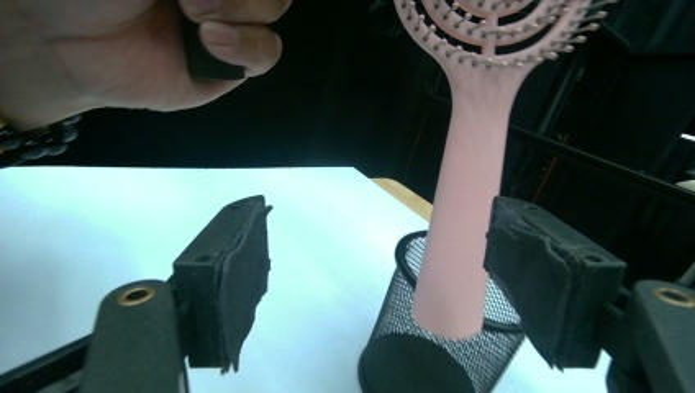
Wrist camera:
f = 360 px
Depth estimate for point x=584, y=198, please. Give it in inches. Looks like 61.4 in.
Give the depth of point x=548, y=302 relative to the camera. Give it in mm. 75 mm from the camera.
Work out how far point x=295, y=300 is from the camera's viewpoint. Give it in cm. I'd say 29.3 cm.
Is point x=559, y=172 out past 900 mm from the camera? Yes
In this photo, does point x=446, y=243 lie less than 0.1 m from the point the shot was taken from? No
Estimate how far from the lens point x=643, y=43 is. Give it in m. The camera is 1.555 m from point x=643, y=43.
